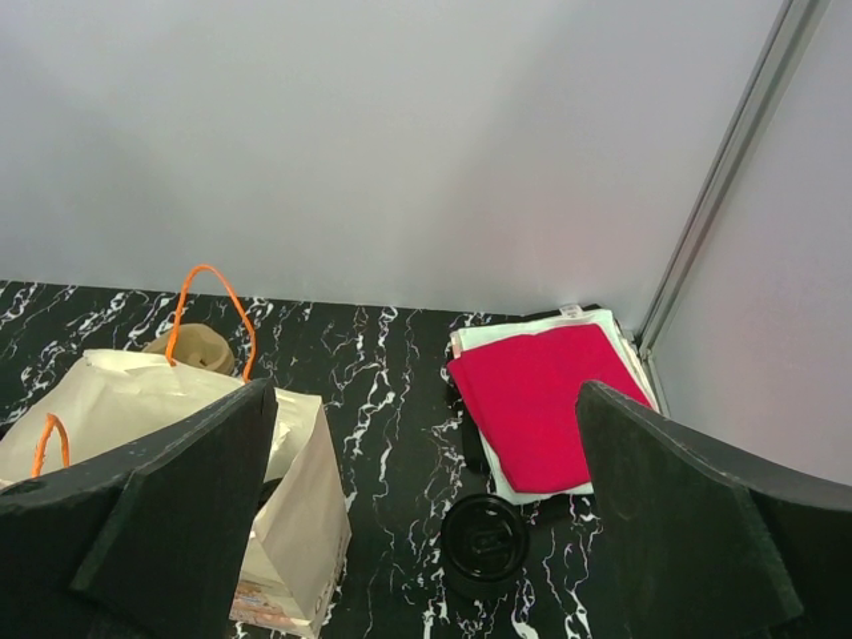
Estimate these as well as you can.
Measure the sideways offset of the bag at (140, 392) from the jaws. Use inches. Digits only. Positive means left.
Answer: +9.7
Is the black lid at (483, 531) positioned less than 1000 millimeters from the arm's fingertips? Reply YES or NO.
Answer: YES.
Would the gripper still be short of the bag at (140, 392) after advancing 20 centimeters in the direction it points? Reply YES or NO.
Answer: NO.
